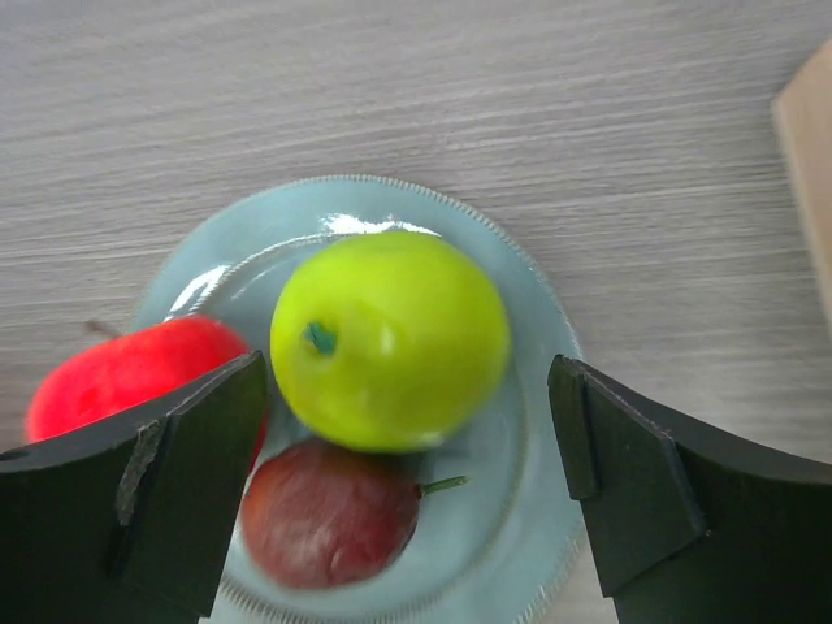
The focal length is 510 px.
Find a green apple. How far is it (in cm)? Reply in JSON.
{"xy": [390, 338], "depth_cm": 14.8}
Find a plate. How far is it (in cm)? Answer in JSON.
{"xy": [546, 325], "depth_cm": 20.0}
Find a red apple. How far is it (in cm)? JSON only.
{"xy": [124, 371], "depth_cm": 16.2}
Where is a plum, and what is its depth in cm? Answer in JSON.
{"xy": [332, 514], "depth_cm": 16.4}
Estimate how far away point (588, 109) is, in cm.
22.9
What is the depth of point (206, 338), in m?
0.184
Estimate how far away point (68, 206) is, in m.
0.278
